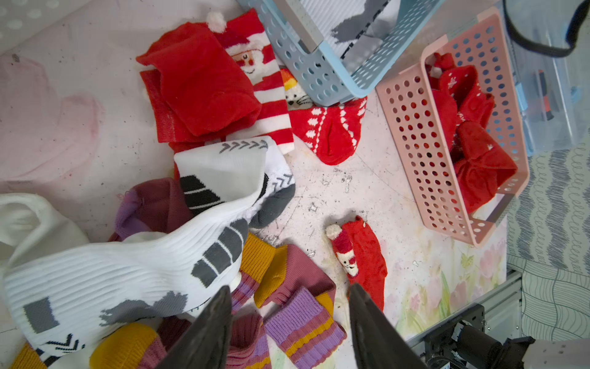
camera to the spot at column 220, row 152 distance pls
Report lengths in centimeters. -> 18.0
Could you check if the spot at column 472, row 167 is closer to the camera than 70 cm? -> Yes
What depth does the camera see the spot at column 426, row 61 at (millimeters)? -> 331
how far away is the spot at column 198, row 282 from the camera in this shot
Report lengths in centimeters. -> 16.2
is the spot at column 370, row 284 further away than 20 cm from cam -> Yes
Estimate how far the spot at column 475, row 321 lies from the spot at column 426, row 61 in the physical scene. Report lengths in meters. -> 0.530
